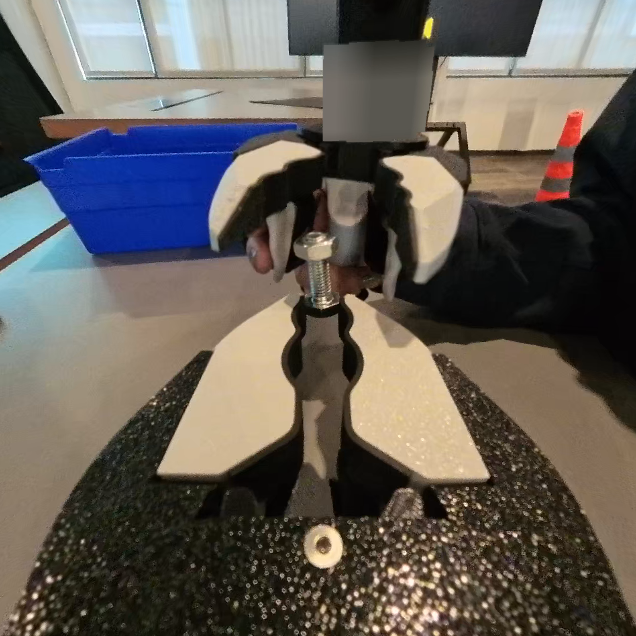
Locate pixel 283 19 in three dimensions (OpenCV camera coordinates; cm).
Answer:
(-33.3, -286.4, 313.3)

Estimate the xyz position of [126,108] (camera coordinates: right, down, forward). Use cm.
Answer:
(-48.3, -53.0, 82.6)

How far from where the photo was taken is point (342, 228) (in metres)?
0.195

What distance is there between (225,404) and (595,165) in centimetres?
32.2

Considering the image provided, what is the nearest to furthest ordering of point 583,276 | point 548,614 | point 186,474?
point 548,614
point 186,474
point 583,276

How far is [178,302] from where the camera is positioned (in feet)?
0.986

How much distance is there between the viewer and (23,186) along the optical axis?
1105 millimetres

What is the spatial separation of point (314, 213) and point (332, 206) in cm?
1.4

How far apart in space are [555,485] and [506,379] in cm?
18.3

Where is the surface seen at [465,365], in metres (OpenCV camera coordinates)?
(0.108, 0.035, 0.236)

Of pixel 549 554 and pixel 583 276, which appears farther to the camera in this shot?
pixel 583 276

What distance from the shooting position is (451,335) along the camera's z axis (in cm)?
26.7

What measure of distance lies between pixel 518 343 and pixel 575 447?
0.090 metres

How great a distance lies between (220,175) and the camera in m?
0.338

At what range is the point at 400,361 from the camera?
92mm

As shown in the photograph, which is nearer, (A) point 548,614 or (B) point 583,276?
(A) point 548,614

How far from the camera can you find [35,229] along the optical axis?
44.1cm

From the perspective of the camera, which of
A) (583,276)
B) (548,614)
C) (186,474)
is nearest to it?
(548,614)

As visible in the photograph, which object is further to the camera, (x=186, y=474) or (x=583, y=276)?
(x=583, y=276)

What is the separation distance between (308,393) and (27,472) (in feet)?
0.517

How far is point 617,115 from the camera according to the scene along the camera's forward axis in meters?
0.234

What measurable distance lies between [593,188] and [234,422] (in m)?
0.314

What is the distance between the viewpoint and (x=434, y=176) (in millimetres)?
128
